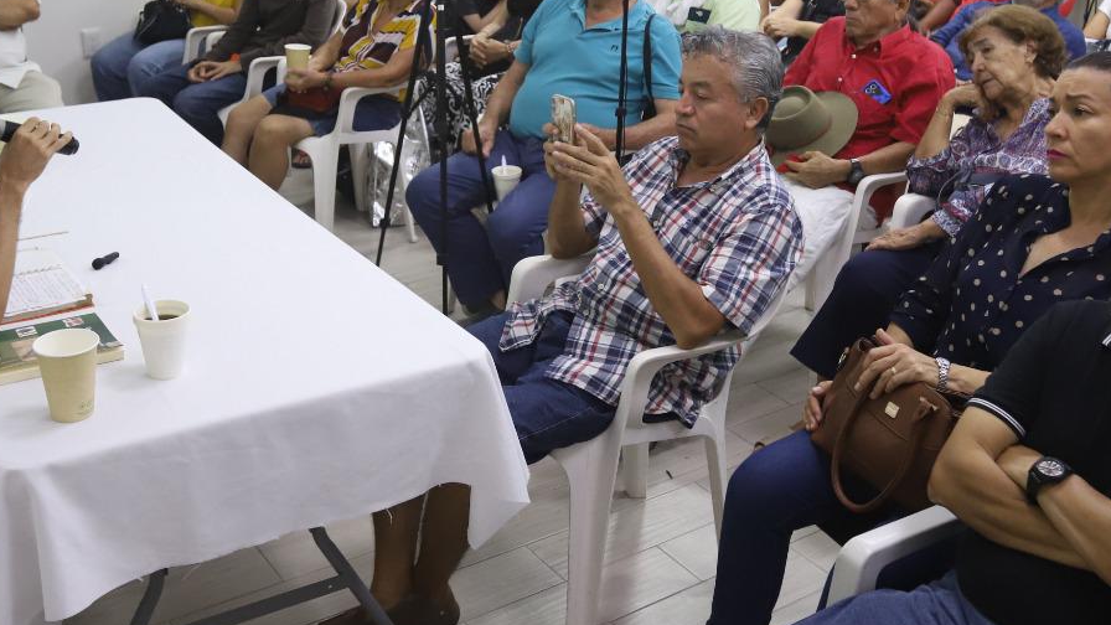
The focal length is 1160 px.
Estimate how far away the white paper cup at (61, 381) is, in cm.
150.6
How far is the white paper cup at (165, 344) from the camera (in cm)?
160.4
